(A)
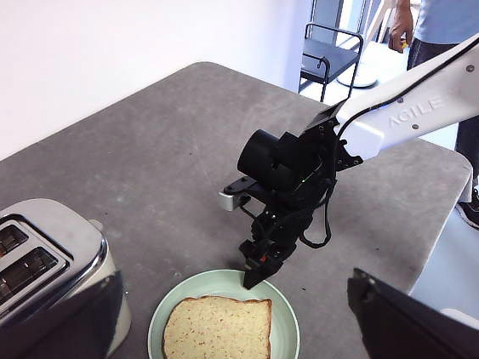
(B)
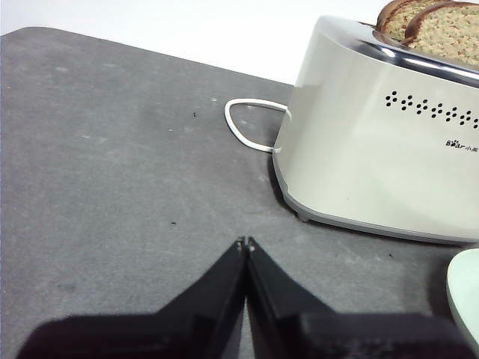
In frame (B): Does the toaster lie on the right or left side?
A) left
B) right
B

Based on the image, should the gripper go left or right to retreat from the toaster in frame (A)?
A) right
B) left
A

